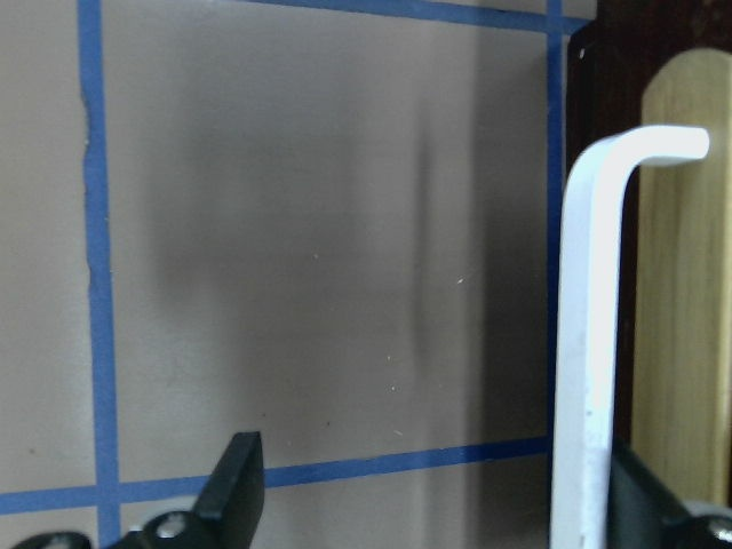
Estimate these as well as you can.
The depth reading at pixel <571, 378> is 13.6 cm.
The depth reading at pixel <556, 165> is 30.2 cm.
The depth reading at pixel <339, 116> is 26.9 cm.
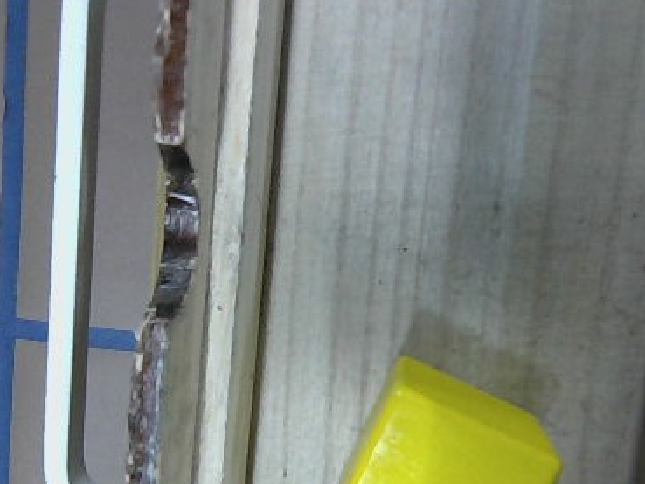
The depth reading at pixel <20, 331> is 39.1 cm.
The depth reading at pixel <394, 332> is 25.5 cm.
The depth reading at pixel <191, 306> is 20.9 cm.
